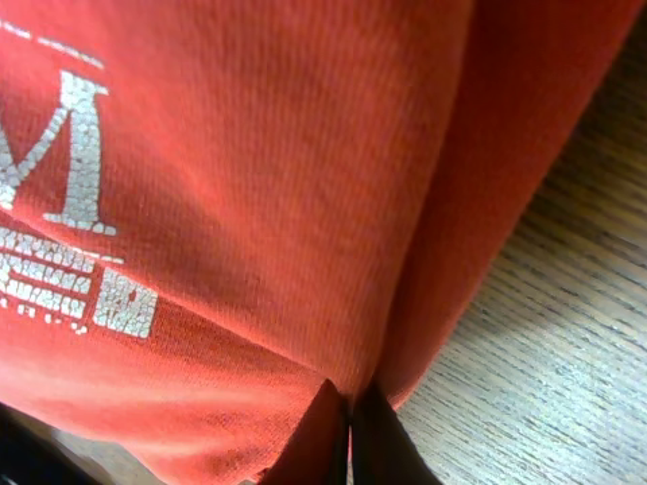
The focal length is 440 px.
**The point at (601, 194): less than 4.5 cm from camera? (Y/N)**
N

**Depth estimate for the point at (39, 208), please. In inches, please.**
Approximately 3.7 in.

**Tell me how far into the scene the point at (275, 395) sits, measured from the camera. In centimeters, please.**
I'd say 10.1 cm.

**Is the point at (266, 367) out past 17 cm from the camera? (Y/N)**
N

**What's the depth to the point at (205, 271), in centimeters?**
It's about 9.1 cm away.

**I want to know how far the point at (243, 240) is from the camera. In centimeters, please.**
Somewhere near 8.5 cm.

